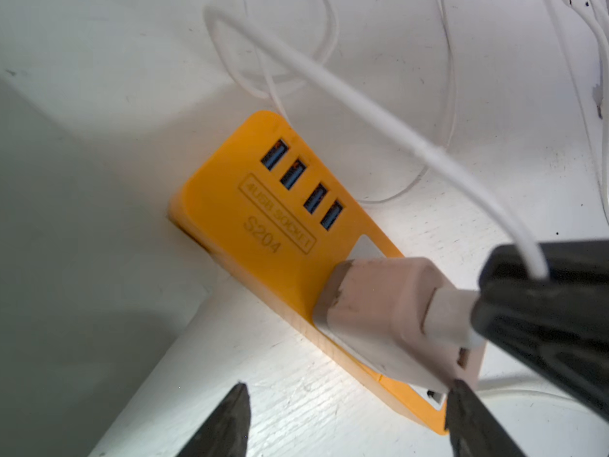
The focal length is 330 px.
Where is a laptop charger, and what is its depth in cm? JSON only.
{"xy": [380, 331], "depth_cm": 8.5}
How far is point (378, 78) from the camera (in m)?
0.194
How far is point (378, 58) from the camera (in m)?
0.196
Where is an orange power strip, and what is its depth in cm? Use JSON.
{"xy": [253, 210], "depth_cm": 10.6}
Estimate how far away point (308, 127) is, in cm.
16.3
